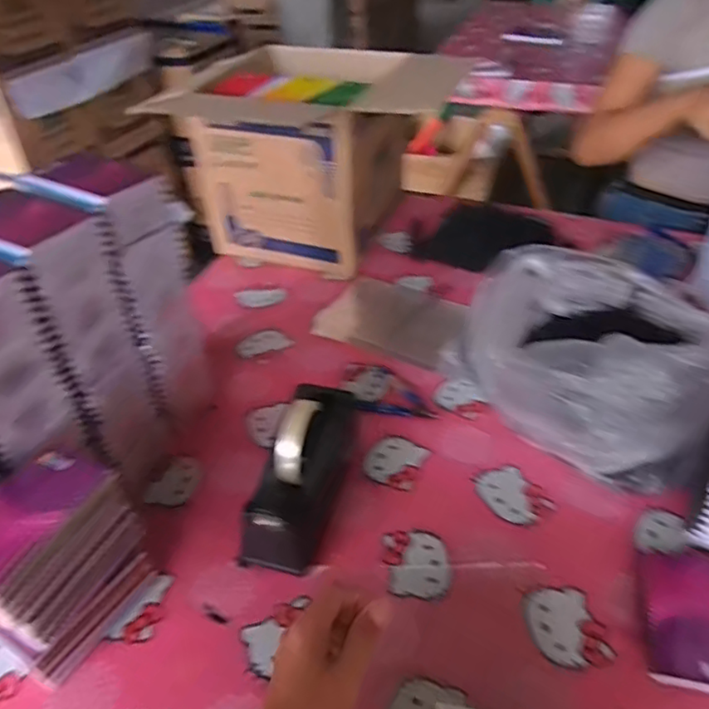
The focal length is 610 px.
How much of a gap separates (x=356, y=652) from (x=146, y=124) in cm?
232.3

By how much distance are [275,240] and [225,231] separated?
3.83 inches

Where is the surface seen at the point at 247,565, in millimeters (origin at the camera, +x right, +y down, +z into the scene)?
(-117, 231, 664)

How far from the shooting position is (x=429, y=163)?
2.466 m

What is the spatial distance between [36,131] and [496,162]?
1.743 meters

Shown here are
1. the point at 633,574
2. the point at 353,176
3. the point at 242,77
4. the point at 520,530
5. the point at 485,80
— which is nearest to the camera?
the point at 633,574

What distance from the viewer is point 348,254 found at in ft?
3.597

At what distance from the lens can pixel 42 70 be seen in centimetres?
187.3

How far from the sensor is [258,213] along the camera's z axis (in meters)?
1.150

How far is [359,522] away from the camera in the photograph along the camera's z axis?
70.5 centimetres

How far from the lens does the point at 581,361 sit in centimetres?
69.1

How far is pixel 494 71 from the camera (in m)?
2.177

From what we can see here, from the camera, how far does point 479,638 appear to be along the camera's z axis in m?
0.608

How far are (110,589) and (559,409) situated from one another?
52.7 cm

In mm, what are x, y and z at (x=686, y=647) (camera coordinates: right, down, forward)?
(312, 276, 571)

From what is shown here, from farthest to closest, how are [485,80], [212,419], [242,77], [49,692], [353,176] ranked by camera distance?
1. [485,80]
2. [242,77]
3. [353,176]
4. [212,419]
5. [49,692]

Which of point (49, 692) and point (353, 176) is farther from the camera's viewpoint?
point (353, 176)

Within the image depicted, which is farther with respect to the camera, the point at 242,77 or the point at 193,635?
the point at 242,77

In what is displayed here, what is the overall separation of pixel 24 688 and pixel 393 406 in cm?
52.1

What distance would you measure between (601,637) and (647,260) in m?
0.787

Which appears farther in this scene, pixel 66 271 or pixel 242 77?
pixel 242 77

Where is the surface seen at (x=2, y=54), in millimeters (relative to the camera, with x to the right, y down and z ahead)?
(-1025, -875, 1767)

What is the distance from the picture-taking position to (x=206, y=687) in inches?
22.77
